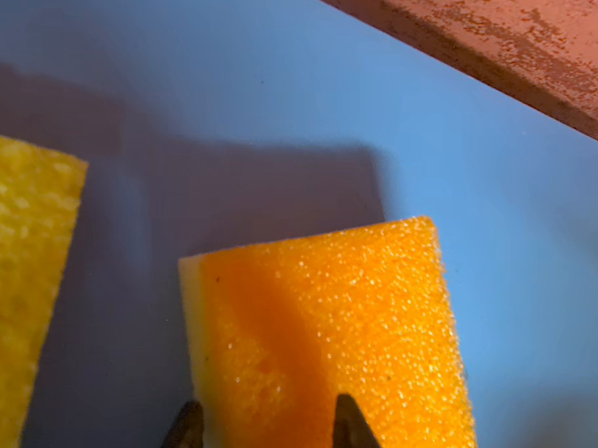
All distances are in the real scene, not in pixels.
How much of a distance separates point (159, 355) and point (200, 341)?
0.012 metres

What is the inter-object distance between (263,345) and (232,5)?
0.287 feet

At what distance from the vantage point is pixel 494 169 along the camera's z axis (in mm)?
184

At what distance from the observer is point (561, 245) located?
0.205m

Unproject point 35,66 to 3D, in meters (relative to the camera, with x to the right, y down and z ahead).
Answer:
(-0.059, -0.033, 0.092)

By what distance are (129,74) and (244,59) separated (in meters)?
0.034

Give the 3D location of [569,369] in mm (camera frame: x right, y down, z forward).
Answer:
(109, 54, 197)

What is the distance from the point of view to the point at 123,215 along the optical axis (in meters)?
0.101

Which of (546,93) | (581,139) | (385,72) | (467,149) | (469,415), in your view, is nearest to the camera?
(469,415)

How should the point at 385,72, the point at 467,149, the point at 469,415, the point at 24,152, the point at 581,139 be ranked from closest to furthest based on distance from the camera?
1. the point at 24,152
2. the point at 469,415
3. the point at 385,72
4. the point at 467,149
5. the point at 581,139

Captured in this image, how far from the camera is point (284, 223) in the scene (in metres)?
0.126

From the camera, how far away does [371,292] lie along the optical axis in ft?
0.370

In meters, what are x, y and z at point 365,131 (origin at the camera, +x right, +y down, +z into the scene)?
(0.022, -0.029, 0.146)

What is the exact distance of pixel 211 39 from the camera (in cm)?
11.7

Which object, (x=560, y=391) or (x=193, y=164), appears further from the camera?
(x=560, y=391)

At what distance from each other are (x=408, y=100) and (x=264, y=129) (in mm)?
63

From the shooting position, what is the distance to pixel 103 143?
99 mm

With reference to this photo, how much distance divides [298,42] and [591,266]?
0.172 metres

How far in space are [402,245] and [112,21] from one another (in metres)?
0.091

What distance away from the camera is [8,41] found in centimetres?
9.0

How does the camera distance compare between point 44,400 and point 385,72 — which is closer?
point 44,400

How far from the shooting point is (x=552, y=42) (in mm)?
247

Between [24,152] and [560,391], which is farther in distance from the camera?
[560,391]
